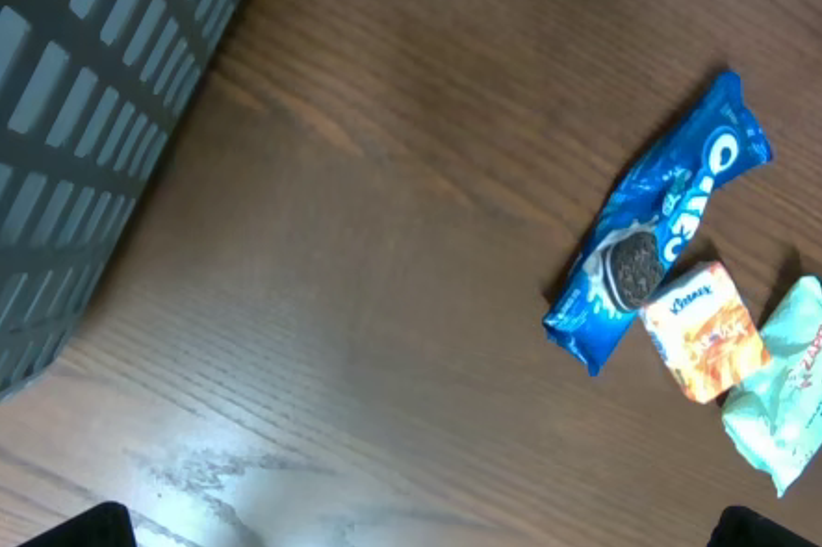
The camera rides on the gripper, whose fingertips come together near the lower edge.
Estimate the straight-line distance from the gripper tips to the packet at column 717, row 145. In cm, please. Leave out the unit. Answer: 33.0
